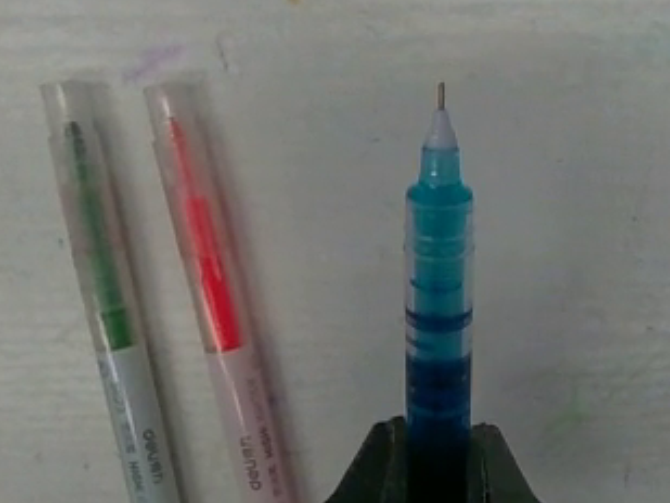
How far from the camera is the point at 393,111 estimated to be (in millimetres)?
164

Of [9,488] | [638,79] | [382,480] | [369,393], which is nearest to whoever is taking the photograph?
[382,480]

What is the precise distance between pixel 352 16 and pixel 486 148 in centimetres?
3.5

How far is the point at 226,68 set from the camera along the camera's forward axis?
0.555 feet

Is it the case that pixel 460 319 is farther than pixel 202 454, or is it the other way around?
pixel 202 454

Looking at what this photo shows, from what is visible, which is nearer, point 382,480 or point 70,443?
point 382,480

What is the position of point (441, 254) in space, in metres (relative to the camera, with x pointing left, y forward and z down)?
(-0.015, 0.117, 0.000)

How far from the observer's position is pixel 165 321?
182 mm

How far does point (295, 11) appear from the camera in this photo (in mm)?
165

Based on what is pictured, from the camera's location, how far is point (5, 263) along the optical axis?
0.612 feet

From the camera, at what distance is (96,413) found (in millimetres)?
190

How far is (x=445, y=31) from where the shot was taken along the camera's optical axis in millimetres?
160

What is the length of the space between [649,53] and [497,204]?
40mm

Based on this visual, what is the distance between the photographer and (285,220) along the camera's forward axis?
0.173 metres

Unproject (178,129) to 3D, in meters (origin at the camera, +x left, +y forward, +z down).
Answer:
(0.030, 0.171, -0.024)

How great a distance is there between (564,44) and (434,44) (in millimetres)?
24

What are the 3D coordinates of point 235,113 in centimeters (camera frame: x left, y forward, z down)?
(1.9, 17.1, -2.7)

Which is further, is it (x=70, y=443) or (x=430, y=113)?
(x=70, y=443)

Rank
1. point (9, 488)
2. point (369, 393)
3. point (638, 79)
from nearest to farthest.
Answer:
point (638, 79) → point (369, 393) → point (9, 488)

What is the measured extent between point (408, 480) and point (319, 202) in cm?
6.8

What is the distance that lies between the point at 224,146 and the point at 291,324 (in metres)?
0.038

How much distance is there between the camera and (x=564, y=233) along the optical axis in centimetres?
16.3

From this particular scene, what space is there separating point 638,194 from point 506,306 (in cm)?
3.4
